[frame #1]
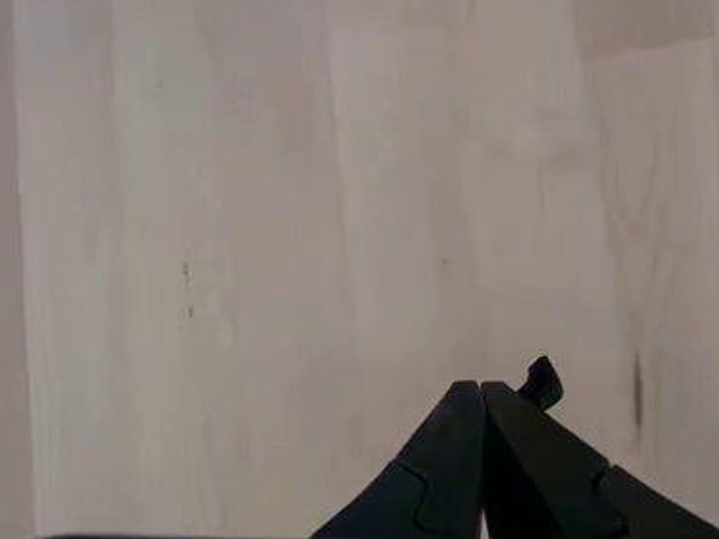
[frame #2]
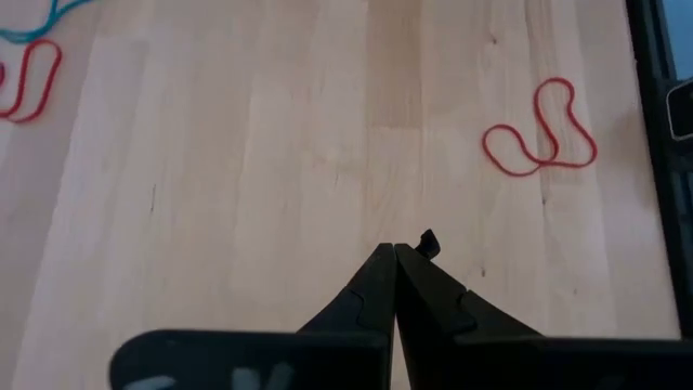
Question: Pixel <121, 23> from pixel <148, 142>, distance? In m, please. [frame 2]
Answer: 0.117

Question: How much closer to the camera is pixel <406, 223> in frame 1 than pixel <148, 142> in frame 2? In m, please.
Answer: 0.041

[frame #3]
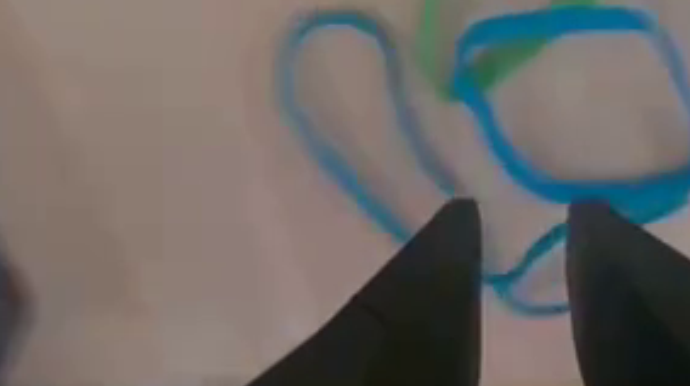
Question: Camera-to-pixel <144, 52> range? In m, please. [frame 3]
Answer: 0.174

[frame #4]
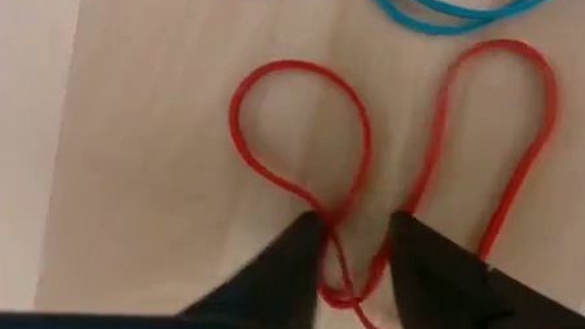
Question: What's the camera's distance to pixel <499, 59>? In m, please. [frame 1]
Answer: 0.235

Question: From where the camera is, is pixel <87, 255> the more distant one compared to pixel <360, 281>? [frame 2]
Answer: yes

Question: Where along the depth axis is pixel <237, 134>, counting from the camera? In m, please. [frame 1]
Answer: 0.256

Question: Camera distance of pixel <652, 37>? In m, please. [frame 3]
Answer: 0.154

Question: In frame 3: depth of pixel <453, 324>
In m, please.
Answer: 0.073

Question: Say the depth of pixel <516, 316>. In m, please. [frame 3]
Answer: 0.209

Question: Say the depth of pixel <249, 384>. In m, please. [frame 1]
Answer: 0.241

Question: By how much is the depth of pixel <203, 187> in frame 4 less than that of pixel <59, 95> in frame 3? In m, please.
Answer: 0.080

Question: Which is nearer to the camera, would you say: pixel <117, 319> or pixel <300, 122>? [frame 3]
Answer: pixel <300, 122>

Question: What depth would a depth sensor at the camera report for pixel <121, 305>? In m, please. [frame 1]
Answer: 0.258

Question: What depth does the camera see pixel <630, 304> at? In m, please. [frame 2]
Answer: 0.256

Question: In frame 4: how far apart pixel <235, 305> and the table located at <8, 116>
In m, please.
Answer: 0.081

